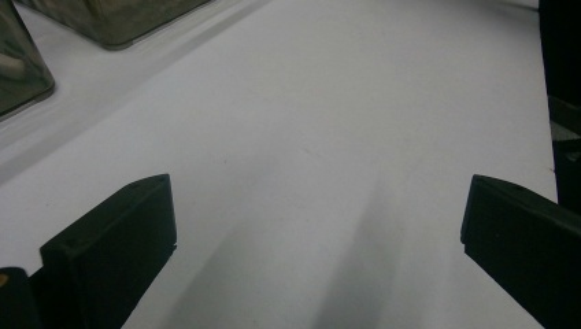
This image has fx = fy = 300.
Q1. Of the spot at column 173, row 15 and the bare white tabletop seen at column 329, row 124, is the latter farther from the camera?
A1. no

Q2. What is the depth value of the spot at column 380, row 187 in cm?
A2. 15.0

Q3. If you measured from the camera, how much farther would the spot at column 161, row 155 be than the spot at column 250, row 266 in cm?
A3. 2.5

